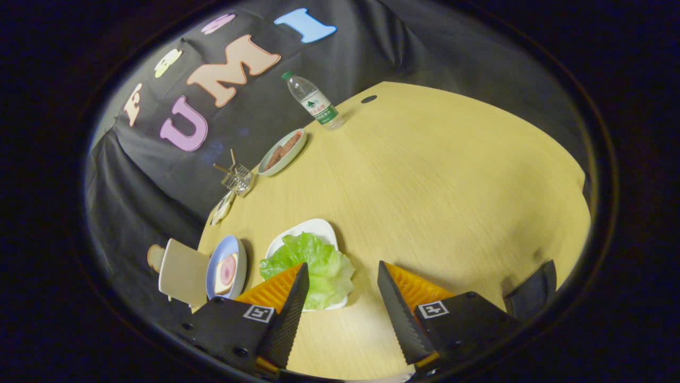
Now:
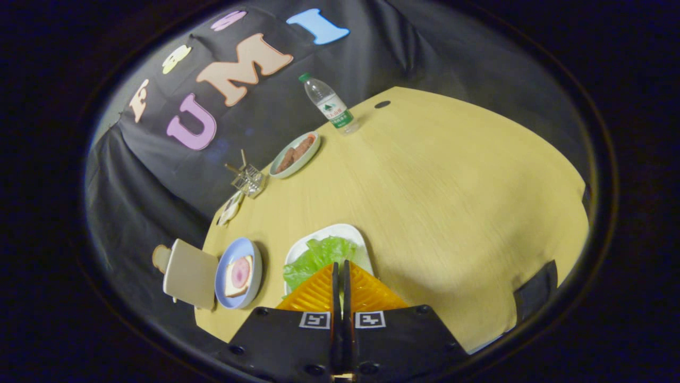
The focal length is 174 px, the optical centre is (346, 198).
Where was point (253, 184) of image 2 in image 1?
[242, 183]
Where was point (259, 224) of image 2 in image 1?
[247, 222]
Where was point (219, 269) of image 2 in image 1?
[210, 267]
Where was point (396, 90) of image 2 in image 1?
[384, 85]
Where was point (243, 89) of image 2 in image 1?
[232, 90]
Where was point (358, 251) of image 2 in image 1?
[332, 247]
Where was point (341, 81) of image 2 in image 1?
[328, 78]
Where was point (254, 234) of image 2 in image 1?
[242, 232]
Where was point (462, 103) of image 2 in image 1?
[450, 95]
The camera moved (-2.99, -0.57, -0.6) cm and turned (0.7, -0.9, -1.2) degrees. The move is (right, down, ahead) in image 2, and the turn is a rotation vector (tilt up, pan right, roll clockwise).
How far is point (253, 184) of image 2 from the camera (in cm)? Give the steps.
Match in image 1: (242, 183)
Lens distortion: too large to triangulate
Depth ≈ 52.6 cm
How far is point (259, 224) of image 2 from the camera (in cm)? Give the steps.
Match in image 1: (247, 222)
Lens distortion: too large to triangulate
Depth ≈ 41.4 cm
